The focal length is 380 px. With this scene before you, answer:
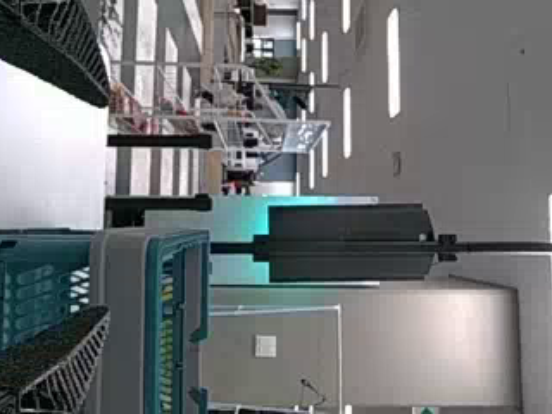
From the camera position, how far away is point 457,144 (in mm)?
3161

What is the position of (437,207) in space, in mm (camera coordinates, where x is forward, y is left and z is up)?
(3397, -1445, -8)

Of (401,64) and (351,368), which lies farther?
(401,64)

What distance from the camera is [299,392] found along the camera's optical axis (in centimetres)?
225.7

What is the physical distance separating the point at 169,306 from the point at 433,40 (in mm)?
3922

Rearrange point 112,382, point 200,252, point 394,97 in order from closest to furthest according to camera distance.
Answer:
point 112,382 → point 200,252 → point 394,97

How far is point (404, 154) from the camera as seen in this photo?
4.12 m

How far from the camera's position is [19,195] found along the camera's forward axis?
20.33 inches

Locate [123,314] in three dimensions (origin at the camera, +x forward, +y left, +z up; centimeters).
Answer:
(30.7, 12.7, -9.0)

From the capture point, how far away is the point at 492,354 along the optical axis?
231.3 centimetres

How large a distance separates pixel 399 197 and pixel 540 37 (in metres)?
2.06

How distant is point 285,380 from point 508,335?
4.565 feet

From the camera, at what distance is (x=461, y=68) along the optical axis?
318.3 cm

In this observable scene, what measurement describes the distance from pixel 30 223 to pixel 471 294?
8.039 ft

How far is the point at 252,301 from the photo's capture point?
2295 mm

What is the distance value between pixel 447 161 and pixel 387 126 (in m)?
1.46

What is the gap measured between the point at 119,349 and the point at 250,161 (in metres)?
5.69

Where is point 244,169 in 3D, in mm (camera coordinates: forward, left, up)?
(5880, 505, 584)

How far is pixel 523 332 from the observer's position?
7.568ft

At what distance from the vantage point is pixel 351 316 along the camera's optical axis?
230.5 centimetres

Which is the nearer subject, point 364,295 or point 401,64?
point 364,295

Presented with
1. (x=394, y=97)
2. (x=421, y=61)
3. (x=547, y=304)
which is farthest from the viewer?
(x=394, y=97)

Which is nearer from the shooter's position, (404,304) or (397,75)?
(404,304)
